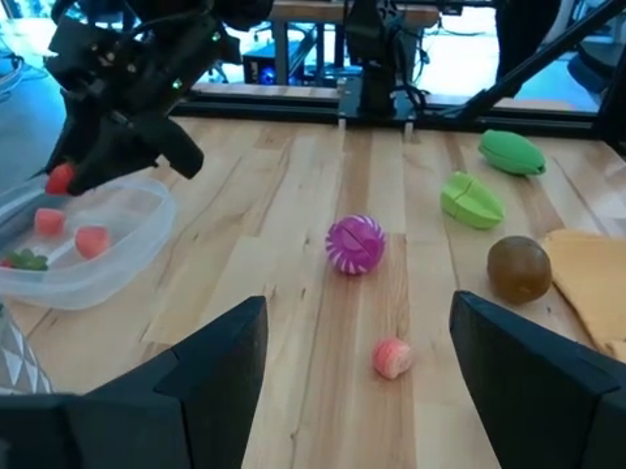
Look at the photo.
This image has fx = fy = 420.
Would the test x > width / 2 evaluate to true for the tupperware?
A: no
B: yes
A

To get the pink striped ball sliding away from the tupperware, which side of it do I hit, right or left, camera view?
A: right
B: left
B

